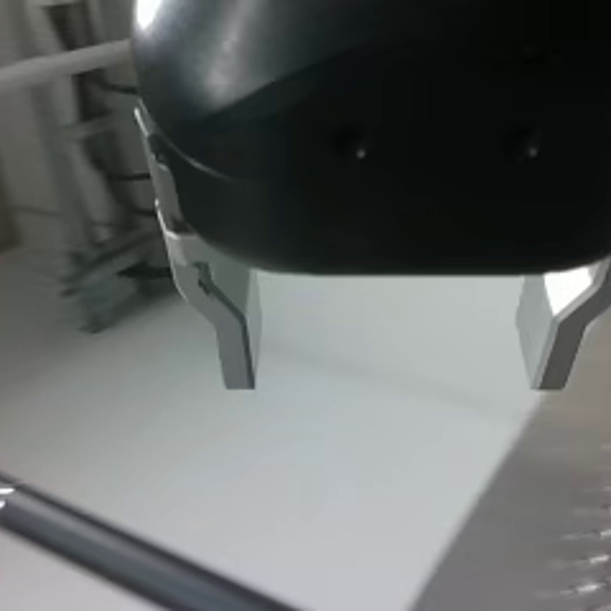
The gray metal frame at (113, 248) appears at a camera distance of 201 cm.
